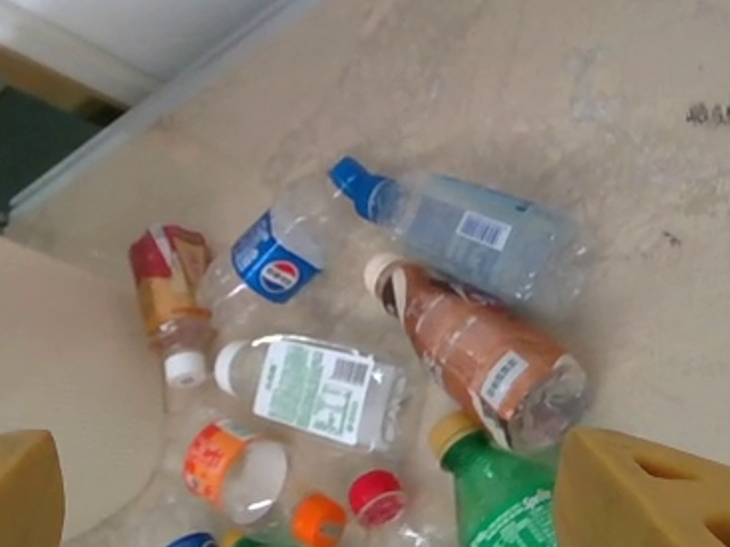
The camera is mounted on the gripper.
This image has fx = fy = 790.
**Question:** lateral offset of the green bottle at pixel x=500, y=488 from the gripper fingers?
**Answer:** 94mm right

**Question:** how much further does the gripper need to advance to be level with the brown bottle at pixel x=482, y=353
**Answer:** around 255mm

**Question:** How far should I advance the hand so its fingertips are level with the green bottle at pixel x=500, y=488?
**Answer:** around 209mm

**Question:** How far ahead of the fingertips is the white-labelled bottle at pixel x=510, y=247, measured along the gripper's pointing direction?
**Answer:** around 296mm

**Question:** Where does the white-labelled bottle at pixel x=510, y=247 sit, left or right, with respect to the gripper?
**Answer:** right

**Question:** Before grasping the brown bottle at pixel x=482, y=353, should you move the gripper right? Reply YES or NO.
**Answer:** YES

